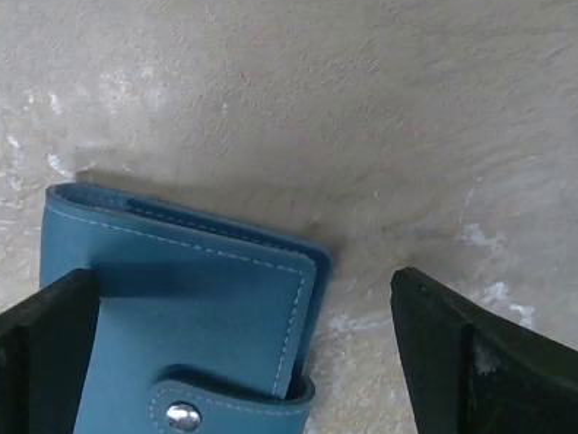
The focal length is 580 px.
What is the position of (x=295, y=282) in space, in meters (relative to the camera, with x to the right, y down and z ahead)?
(0.001, 0.016, 0.140)

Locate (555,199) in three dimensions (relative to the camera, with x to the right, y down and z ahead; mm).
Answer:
(65, -4, 145)

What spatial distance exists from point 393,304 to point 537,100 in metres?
0.061

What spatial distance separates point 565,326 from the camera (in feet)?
0.517

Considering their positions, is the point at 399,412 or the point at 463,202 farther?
the point at 399,412

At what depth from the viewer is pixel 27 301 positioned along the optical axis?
0.115m

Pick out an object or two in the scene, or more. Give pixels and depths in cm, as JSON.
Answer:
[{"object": "card holder", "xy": [196, 342], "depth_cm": 14.9}]

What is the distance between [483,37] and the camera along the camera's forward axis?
132 millimetres

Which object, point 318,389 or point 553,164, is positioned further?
point 318,389

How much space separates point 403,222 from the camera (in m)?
0.151

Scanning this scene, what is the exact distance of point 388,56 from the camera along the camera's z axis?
0.135 metres

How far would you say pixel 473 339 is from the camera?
99mm

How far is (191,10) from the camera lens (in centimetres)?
13.5

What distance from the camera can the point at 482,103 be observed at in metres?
0.138

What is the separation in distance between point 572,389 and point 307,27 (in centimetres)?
9.5

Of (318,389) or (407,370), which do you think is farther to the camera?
(318,389)

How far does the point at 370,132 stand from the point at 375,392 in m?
0.079

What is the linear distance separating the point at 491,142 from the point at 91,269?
10.4 cm
